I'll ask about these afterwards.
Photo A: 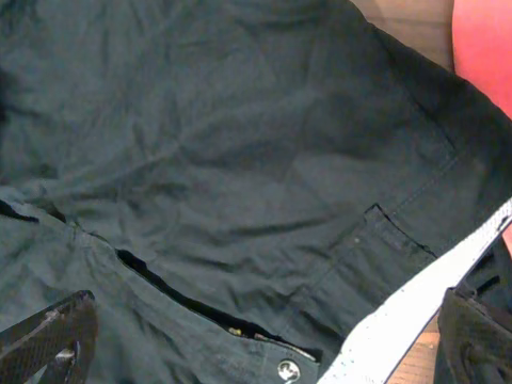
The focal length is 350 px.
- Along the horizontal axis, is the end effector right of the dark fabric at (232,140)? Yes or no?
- Yes
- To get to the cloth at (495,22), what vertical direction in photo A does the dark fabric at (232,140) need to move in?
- Up
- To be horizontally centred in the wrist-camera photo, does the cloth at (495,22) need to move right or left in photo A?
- Left
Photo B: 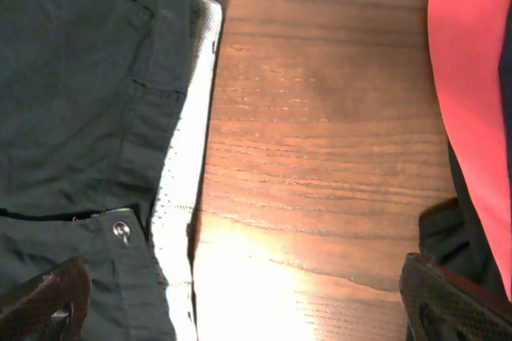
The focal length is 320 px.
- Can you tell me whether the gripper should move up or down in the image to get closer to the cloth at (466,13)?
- Up
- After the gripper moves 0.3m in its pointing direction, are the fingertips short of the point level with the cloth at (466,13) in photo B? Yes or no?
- No
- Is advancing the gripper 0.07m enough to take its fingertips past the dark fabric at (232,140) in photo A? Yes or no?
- No
